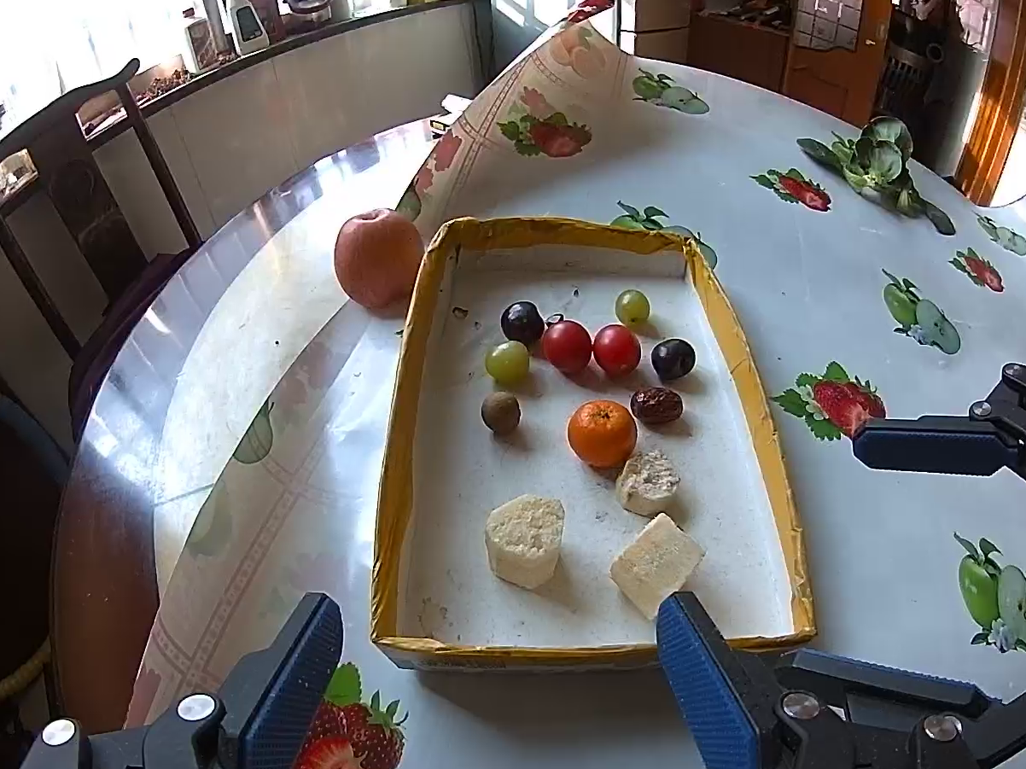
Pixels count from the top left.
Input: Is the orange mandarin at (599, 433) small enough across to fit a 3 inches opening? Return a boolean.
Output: true
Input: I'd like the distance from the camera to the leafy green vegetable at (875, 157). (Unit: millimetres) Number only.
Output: 418
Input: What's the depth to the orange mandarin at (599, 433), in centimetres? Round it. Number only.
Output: 26
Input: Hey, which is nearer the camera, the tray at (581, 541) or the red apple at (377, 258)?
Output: tray
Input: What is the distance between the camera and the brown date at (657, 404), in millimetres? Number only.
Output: 278
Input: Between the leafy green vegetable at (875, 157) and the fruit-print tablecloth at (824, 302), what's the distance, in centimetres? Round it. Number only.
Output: 30
